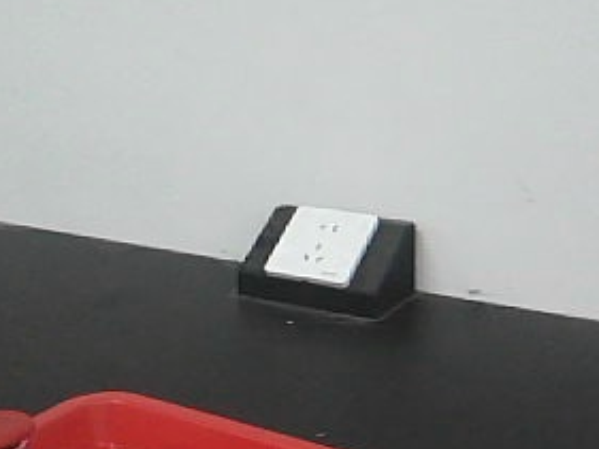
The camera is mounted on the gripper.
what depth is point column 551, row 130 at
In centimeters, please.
It's 90 centimeters away.
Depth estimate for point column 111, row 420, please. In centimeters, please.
The camera is 70 centimeters from point column 111, row 420.
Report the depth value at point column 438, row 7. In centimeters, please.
The camera is 93 centimeters from point column 438, row 7.
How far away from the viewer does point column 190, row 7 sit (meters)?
1.05 meters, roughly.
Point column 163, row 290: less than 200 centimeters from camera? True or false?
true
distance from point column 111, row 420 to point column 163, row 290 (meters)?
Best guess: 0.32 meters.
